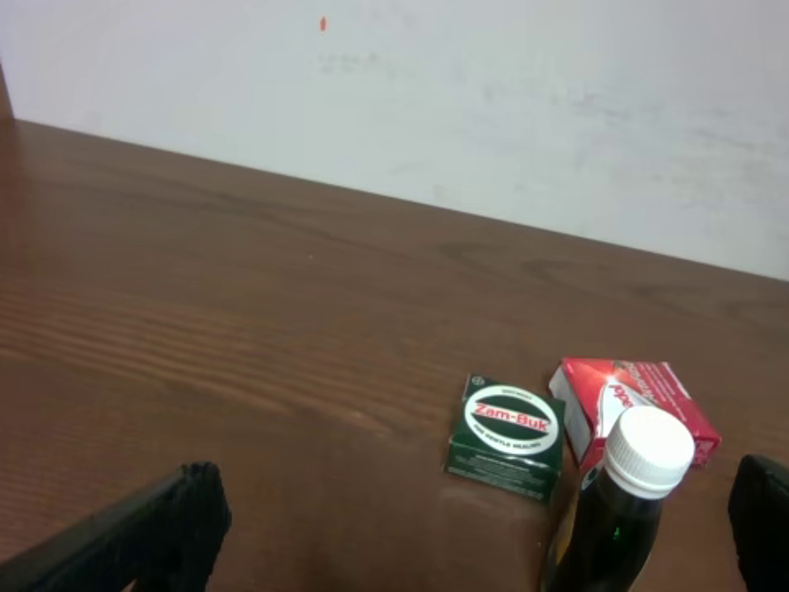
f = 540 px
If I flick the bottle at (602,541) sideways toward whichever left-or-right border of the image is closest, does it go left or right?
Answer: Right.
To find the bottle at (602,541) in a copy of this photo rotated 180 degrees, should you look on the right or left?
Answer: Left.
